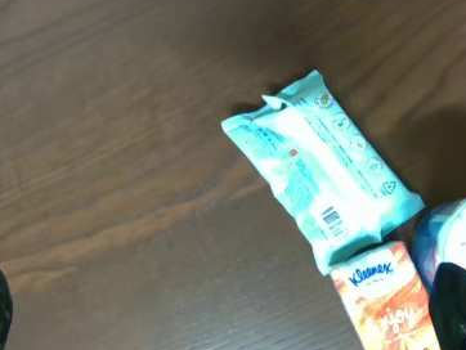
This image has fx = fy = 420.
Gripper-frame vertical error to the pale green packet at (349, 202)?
8.2cm down.
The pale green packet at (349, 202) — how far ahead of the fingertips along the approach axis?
~17.9cm.
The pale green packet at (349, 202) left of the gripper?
No.
